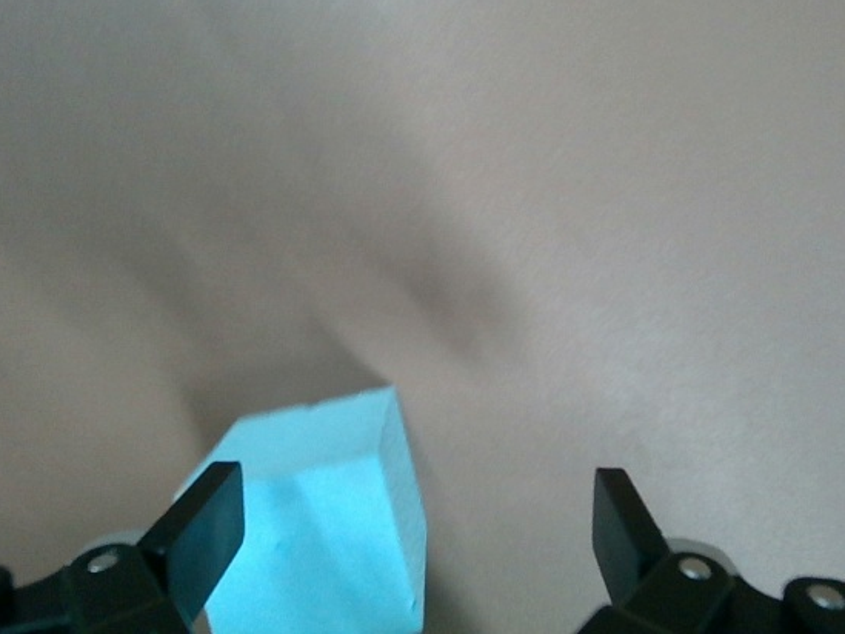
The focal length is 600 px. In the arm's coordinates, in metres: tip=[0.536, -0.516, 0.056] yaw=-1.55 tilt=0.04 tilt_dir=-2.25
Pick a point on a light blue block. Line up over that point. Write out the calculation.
Light blue block: pixel (331, 557)
Going straight down, the gripper lands at: (425, 416)
Gap right in the image ≈ -0.025 m
Gap up in the image ≈ -0.018 m
Image right, in the arm's axes = (cos(yaw), sin(yaw)) = (cos(-1.55), sin(-1.55)) = (0.021, -1.000)
Image up, in the arm's axes = (-sin(yaw), cos(yaw)) = (1.000, 0.021)
Move = gap right × image right + gap up × image up = -0.025 × (0.021, -1.000) + (-0.018) × (1.000, 0.021) = (-0.019, 0.025) m
Target = tip + move = (0.536, -0.516) + (-0.019, 0.025) = (0.517, -0.491) m
Length of the move = √((-0.019)² + 0.025²) = 0.031 m
Already lined up (within 0.02 m)? 0.031 ≥ 0.02, so no
